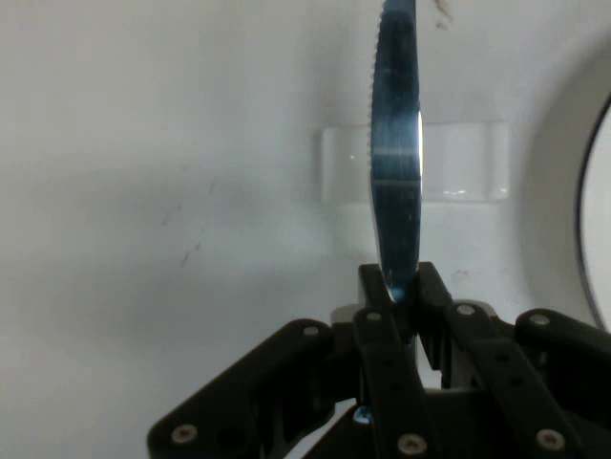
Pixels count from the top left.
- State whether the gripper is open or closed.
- Closed on an object
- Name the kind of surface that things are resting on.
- A plain white surface with a few smudges
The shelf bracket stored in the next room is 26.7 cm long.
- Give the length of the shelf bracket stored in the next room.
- The shelf bracket is 26.7 cm long.
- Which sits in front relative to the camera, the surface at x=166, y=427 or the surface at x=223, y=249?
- The surface at x=166, y=427.
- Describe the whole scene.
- A black gripper with visible screws holds a shiny metal table knife with a serrated edge, pointing away from it. Behind the blade, a small white rectangular block lies on a white, slightly marked surface. At the right edge, part of a round white object with a dark rim is visible.
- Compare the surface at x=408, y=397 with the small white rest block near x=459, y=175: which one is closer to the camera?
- The surface at x=408, y=397.
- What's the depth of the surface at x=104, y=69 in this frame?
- Approximately 26.0 cm.
